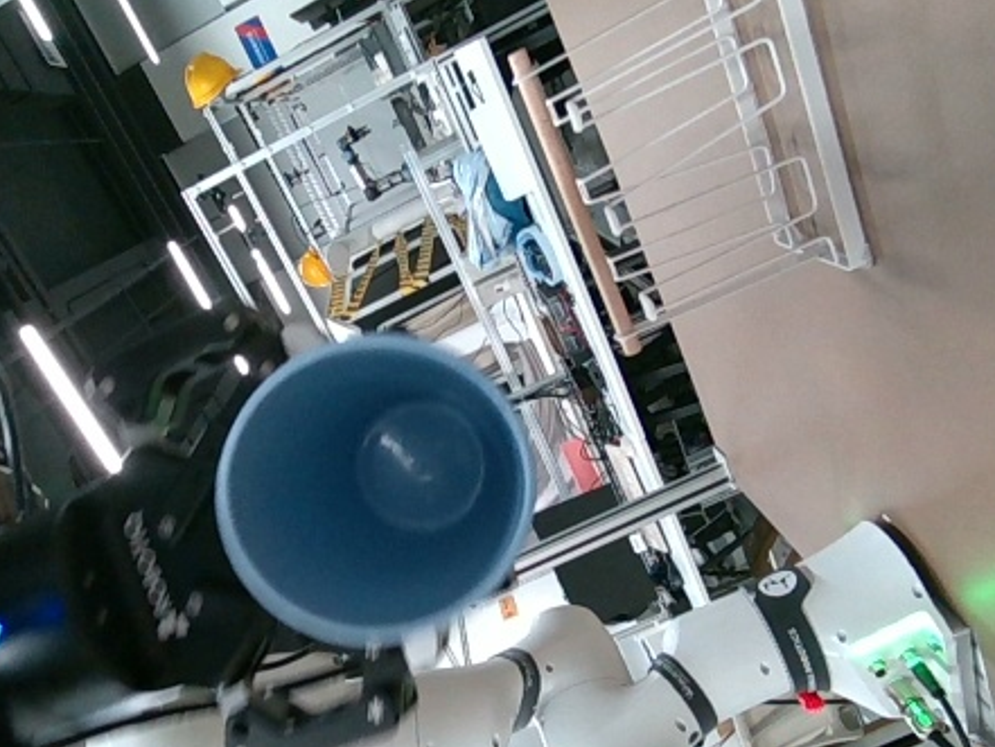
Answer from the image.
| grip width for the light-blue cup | 7 cm |
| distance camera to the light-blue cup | 23 cm |
